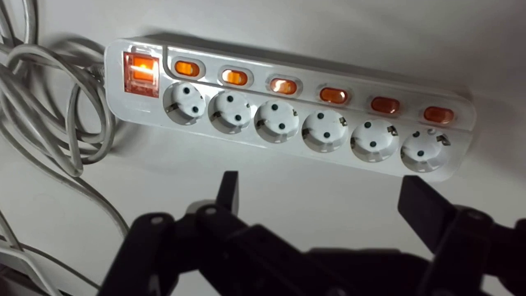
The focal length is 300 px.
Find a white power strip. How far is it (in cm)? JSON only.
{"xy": [384, 126], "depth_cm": 26.1}
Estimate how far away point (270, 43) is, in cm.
27.8
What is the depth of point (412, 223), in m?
0.148
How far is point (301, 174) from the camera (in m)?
0.324
